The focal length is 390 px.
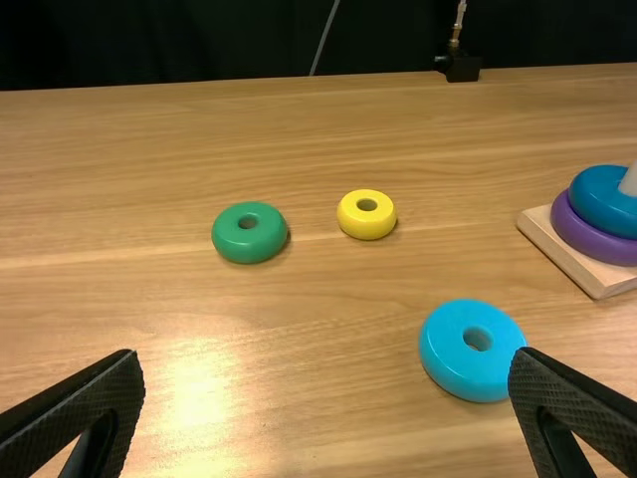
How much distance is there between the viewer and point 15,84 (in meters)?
0.561

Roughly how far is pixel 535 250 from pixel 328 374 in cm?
19.4

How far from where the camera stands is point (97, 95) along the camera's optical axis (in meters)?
0.528

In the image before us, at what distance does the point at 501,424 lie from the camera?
204 millimetres

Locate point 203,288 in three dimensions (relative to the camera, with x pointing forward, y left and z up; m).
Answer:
(0.275, 0.084, -0.036)

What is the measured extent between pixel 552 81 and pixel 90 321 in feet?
2.125

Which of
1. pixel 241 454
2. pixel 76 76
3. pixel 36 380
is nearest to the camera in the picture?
pixel 241 454

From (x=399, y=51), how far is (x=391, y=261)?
461mm

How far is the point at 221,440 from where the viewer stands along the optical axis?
199 mm

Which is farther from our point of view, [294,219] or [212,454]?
[294,219]

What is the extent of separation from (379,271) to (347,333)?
0.059 metres

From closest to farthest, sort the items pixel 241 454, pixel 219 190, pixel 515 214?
pixel 241 454 < pixel 515 214 < pixel 219 190

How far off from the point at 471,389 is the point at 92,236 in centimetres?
30.1

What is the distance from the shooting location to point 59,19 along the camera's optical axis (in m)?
0.522

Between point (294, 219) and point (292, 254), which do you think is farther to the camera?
point (294, 219)

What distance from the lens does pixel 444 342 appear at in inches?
8.70

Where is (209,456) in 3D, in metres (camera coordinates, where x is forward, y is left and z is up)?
(0.193, 0.056, -0.110)

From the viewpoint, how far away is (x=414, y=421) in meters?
0.206

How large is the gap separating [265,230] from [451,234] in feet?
0.493

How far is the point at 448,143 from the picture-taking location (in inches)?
16.84

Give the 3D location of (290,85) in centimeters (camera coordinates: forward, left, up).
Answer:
(55.3, 4.5, 21.6)

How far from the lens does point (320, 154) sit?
41.0cm

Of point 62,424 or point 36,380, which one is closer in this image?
point 62,424
